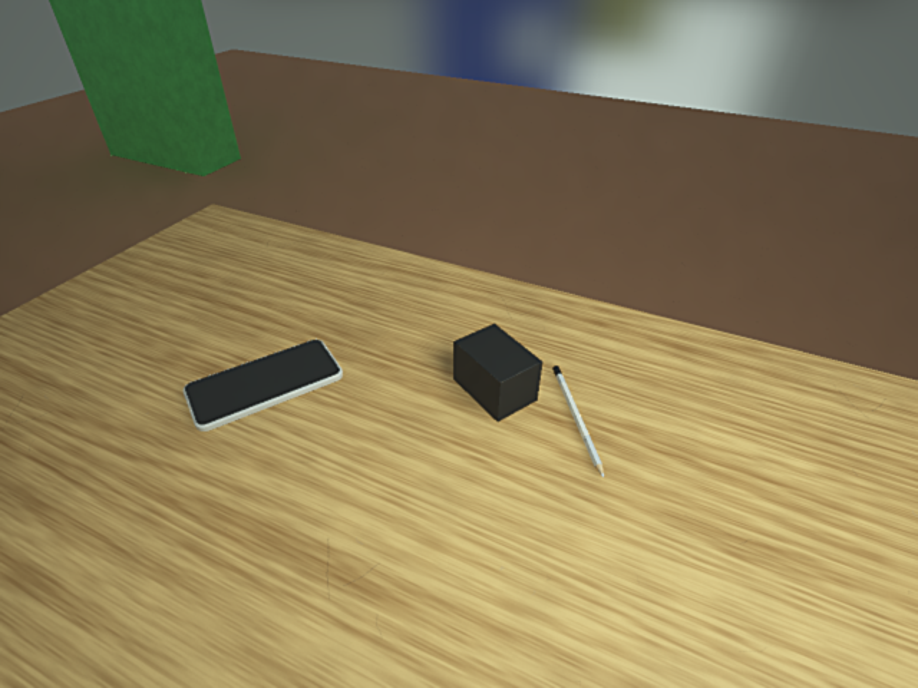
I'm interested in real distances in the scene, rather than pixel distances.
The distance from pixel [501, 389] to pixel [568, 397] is 8.1 centimeters.
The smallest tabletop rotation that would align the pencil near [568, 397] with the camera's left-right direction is 81°.
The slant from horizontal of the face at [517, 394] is 90°.
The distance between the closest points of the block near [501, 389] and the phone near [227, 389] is 11.2 centimeters.
